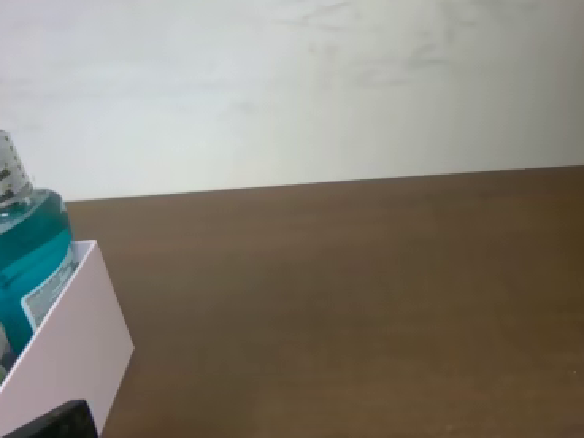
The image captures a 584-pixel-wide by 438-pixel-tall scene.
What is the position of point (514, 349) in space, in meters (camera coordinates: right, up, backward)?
(0.152, -0.089, -0.334)

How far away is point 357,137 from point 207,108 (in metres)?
0.17

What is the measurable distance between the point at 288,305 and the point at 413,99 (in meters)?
0.30

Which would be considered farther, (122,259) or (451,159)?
(451,159)

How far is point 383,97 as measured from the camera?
1.902 ft

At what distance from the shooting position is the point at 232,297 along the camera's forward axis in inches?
16.99

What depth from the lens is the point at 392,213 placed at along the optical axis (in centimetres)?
53.7

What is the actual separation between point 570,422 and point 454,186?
33.9 centimetres

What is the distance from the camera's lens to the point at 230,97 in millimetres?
593

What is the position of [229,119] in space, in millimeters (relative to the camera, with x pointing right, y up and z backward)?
(-70, 113, -606)

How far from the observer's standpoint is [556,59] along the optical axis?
0.55 m

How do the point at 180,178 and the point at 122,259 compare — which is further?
the point at 180,178

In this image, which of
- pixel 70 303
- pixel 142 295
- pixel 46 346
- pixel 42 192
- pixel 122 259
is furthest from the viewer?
pixel 122 259

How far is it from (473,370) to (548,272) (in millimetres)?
141

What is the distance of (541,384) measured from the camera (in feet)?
1.00

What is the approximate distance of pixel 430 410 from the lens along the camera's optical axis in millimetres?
300

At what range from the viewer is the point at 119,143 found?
2.058 feet

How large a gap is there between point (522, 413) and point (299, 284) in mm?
206

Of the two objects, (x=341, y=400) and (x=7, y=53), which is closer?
(x=341, y=400)

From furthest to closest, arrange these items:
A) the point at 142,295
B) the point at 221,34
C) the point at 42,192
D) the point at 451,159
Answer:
the point at 451,159 > the point at 221,34 > the point at 142,295 > the point at 42,192

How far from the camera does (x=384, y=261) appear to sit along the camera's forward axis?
0.46 meters

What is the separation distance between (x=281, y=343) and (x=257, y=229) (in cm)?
18.5

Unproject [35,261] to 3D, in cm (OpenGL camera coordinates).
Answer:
(-14.6, -2.4, -31.0)
